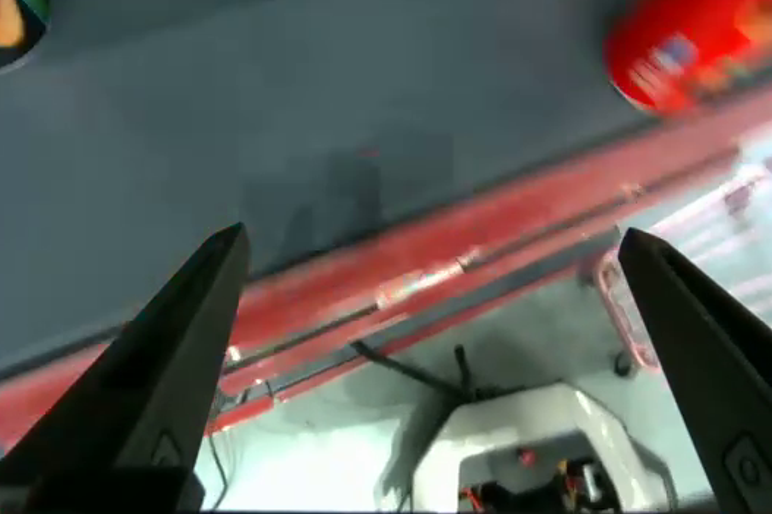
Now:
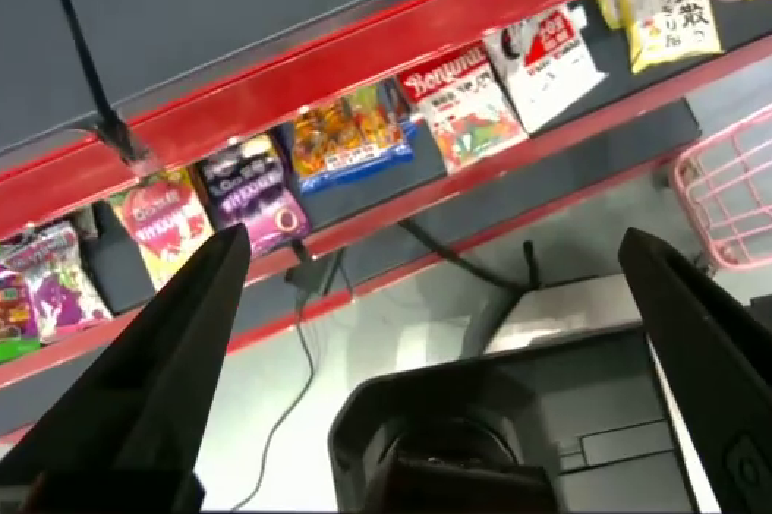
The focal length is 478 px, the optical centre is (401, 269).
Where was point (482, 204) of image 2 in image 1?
hidden
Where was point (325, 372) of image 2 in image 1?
[241, 483]
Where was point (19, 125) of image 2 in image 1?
out of view
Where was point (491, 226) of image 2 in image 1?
[422, 327]
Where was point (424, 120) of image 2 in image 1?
hidden
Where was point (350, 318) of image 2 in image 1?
[270, 424]
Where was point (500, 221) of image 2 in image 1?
[431, 323]
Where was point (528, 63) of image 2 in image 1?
hidden
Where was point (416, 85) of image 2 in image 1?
hidden
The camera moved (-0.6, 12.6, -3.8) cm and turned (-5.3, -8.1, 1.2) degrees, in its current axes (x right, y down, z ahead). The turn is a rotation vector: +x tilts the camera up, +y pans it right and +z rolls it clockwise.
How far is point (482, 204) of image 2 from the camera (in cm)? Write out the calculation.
Same point in image 1: hidden, so can't triangulate
Depth by eye ≈ 107.3 cm
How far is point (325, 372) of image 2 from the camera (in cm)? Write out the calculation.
Same point in image 1: (241, 483)
Lens distortion: small
Corrected for the turn = (241, 483) rotated by (5.3, 8.1, -1.2) degrees = (321, 428)
Shift in y = 428 − 372 = 56 px
Pixels from centre = 428 − 269 = 159 px
Depth = (focal length × move down − pixels from centre × move ahead) / shift = (478 × 12.6 − 159 × (-3.8)) / 56 = (6022.8 − (-604.2)) / 56 = 6627 / 56 = 118.3 cm
